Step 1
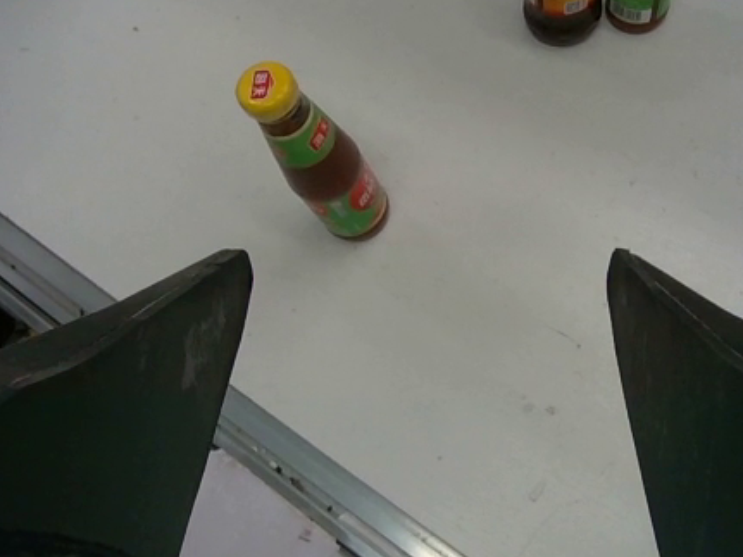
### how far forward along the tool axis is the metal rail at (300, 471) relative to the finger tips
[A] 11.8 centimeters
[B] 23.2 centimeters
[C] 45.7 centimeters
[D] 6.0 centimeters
[D] 6.0 centimeters

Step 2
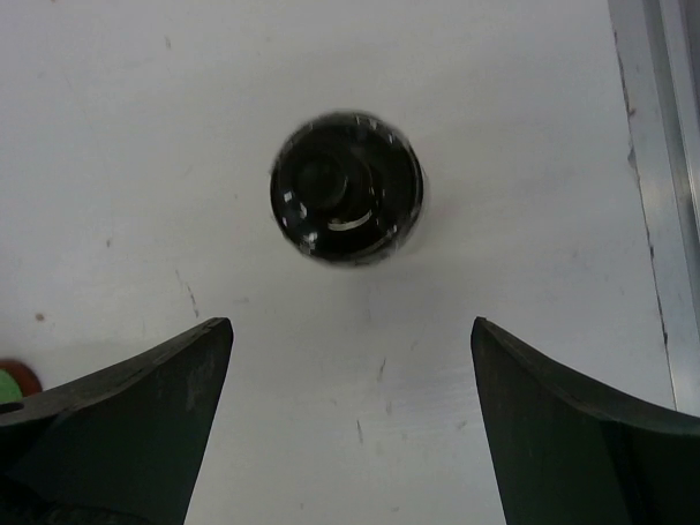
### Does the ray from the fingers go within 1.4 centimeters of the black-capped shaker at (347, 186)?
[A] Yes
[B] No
[B] No

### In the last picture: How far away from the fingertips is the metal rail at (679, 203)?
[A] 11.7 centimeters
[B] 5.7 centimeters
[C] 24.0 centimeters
[C] 24.0 centimeters

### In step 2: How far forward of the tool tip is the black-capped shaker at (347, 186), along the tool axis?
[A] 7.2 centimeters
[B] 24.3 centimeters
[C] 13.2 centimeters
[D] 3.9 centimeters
[D] 3.9 centimeters

